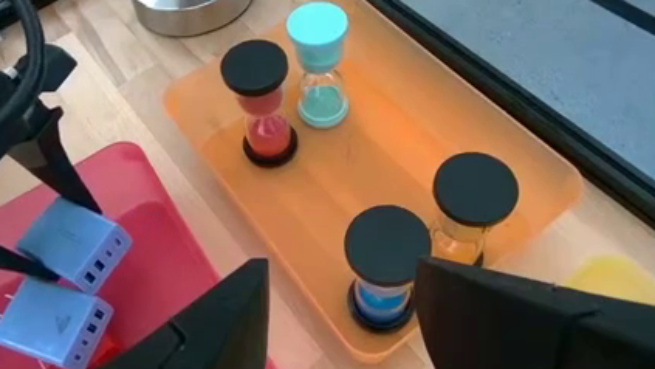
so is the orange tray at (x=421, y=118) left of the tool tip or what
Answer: No
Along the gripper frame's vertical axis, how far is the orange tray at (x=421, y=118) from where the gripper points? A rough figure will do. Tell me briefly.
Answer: It's 0.03 meters down in the gripper's frame.
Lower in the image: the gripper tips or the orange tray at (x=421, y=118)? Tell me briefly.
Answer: The gripper tips are lower in the image.
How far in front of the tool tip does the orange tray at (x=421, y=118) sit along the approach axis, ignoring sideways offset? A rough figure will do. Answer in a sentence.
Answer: Depth-wise, along the approach, the orange tray at (x=421, y=118) lies in front of the fingers by 0.33 meters.
